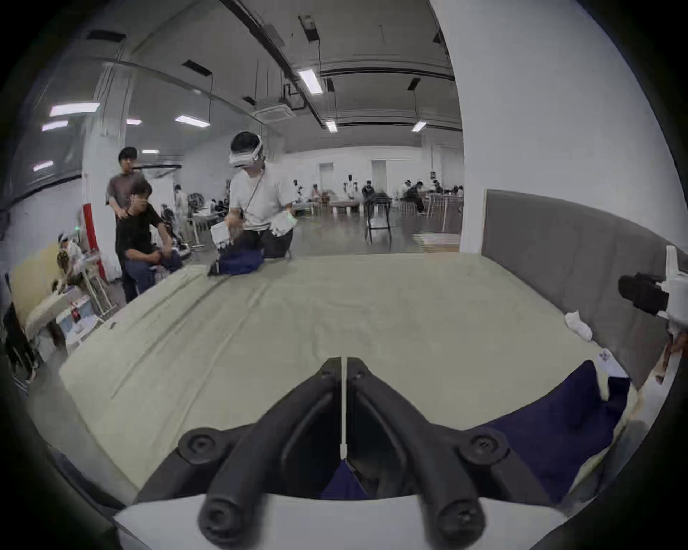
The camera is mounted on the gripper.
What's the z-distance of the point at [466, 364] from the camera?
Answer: approximately 36.8 cm
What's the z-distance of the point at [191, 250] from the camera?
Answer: approximately 351.8 cm
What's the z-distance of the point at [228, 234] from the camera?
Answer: approximately 100.2 cm
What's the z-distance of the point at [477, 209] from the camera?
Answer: approximately 120.5 cm
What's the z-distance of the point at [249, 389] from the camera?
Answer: approximately 34.2 cm
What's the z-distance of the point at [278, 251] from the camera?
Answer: approximately 125.4 cm
